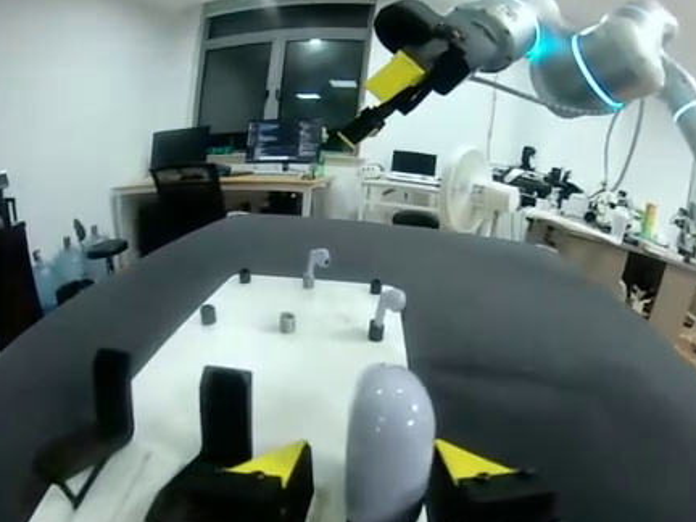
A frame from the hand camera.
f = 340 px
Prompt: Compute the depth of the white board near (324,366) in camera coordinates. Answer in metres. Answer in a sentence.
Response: From the viewpoint of this photo, the white board near (324,366) is 0.189 metres away.

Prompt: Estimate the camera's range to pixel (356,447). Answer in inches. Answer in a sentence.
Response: Pixel (356,447) has a depth from the camera of 2.9 inches.

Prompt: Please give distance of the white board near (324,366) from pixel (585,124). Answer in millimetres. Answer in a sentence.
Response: Measured in 3D, the distance from the white board near (324,366) to pixel (585,124) is 3181 millimetres.

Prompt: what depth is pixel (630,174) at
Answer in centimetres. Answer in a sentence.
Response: Pixel (630,174) lies at roughly 216.5 centimetres from the camera.

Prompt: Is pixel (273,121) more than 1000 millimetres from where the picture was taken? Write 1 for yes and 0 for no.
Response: 1

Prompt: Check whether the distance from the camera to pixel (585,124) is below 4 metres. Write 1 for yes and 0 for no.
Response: 1

